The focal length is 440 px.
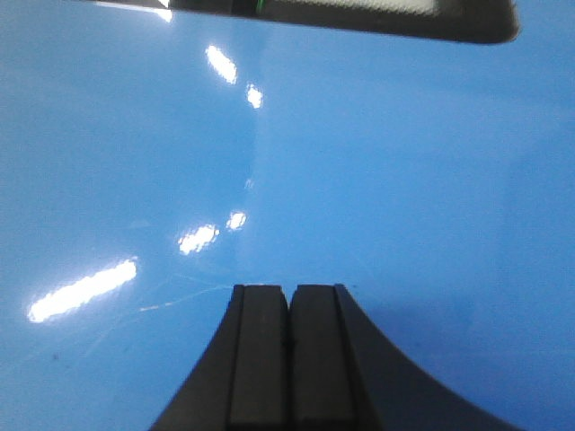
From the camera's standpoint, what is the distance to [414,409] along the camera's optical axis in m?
0.065

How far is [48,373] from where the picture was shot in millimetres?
212

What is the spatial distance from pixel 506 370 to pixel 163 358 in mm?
157

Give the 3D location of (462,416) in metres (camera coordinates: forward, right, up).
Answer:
(0.065, 0.025, -0.031)

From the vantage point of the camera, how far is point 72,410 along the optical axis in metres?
0.207

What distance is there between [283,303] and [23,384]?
17.8 cm

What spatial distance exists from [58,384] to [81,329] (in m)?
0.027

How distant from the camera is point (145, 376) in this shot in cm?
21.3

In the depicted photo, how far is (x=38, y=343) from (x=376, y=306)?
0.161 metres

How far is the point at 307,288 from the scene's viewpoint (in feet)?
0.347

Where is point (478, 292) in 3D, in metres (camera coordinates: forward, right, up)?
(0.199, 0.085, -0.041)

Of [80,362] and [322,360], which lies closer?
[322,360]

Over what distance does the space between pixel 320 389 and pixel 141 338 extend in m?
0.163

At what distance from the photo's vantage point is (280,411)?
0.070 m

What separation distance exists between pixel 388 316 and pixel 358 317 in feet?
0.371

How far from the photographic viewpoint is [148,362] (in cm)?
21.4

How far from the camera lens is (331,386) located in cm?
7.6

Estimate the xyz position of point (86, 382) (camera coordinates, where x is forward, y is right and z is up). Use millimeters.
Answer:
(211, -95, -86)

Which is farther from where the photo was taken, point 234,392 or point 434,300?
point 434,300

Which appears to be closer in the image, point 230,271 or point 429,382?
point 429,382

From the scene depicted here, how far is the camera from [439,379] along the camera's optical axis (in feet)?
0.648
